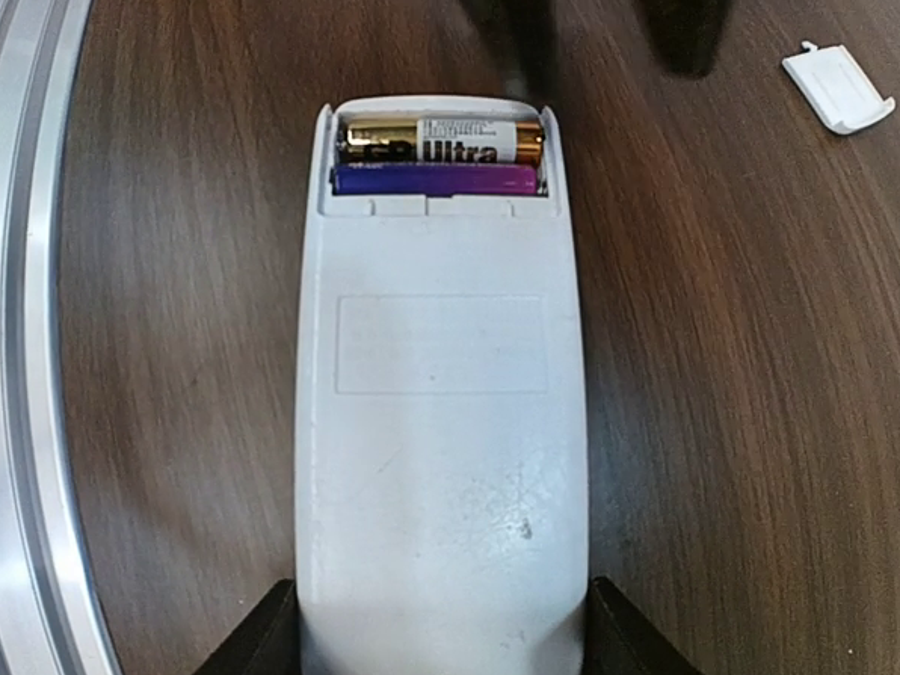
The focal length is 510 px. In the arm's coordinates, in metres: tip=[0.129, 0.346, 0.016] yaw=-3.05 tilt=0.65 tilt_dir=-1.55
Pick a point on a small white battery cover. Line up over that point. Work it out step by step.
Small white battery cover: at (828, 74)
Going straight down, the gripper lands at: (441, 599)
Gap right in the image ~ 0.148 m
Gap up in the image ~ 0.156 m
Image right, in the arm's axes = (cos(yaw), sin(yaw)) = (cos(-3.05), sin(-3.05)) = (-0.996, -0.091)
Image up, in the arm's axes = (-sin(yaw), cos(yaw)) = (0.091, -0.996)
Move = gap right * image right + gap up * image up = 0.148 * (-0.996, -0.091) + 0.156 * (0.091, -0.996) = (-0.133, -0.169) m
Target = tip + move = (0.129, 0.346) + (-0.133, -0.169) = (-0.004, 0.177) m
Distance to move = sqrt((-0.133)**2 + (-0.169)**2) = 0.215 m
Lined up already (within 0.02 m)? 0.215 >= 0.02, so no
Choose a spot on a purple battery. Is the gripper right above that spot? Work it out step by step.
Purple battery: at (385, 178)
Going straight down, the gripper lands at: (441, 599)
Gap right in the image ~ -0.010 m
Gap up in the image ~ 0.085 m
Image right, in the arm's axes = (cos(yaw), sin(yaw)) = (cos(-3.05), sin(-3.05)) = (-0.996, -0.091)
Image up, in the arm's axes = (-sin(yaw), cos(yaw)) = (0.091, -0.996)
Move = gap right * image right + gap up * image up = -0.010 * (-0.996, -0.091) + 0.085 * (0.091, -0.996) = (0.018, -0.084) m
Target = tip + move = (0.129, 0.346) + (0.018, -0.084) = (0.147, 0.262) m
Distance to move = sqrt(0.018**2 + (-0.084)**2) = 0.086 m
Lined up (within 0.02 m)? 0.086 >= 0.02, so no
